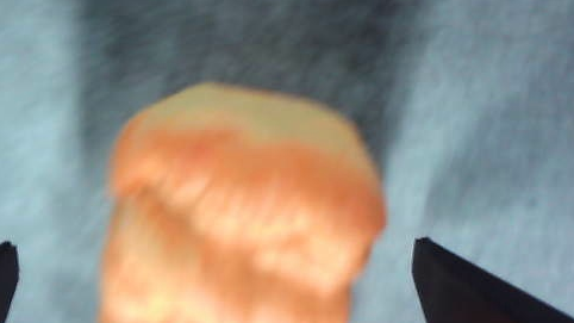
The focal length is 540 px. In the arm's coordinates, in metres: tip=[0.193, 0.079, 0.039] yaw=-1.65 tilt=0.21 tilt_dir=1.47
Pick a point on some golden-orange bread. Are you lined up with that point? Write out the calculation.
Golden-orange bread: pixel (241, 250)
Where the gripper would land: (218, 257)
Gap right in the image ~ 0.007 m
Gap up in the image ~ 0.013 m
Image right, in the arm's axes = (cos(yaw), sin(yaw)) = (cos(-1.65), sin(-1.65)) = (-0.079, -0.997)
Image up, in the arm's axes = (-sin(yaw), cos(yaw)) = (0.997, -0.079)
Move = gap right * image right + gap up * image up = 0.007 * (-0.079, -0.997) + 0.013 * (0.997, -0.079) = (0.012, -0.008) m
New position = tip + move = (0.193, 0.079) + (0.012, -0.008) = (0.205, 0.071) m
Length of the move = sqrt(0.012**2 + (-0.008)**2) = 0.014 m
Lined up (within 0.02 m)? 0.014 < 0.02, so yes
